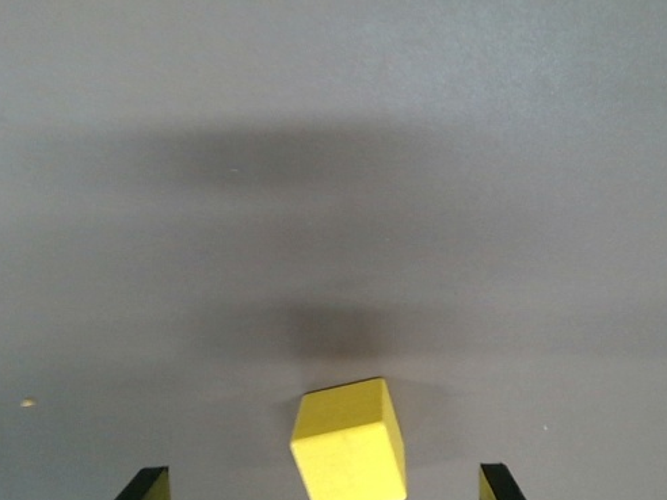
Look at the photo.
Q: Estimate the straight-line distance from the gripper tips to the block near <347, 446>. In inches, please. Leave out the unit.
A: 3.9
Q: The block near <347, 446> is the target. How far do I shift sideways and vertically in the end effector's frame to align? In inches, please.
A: right: 0.2, down: 1.3
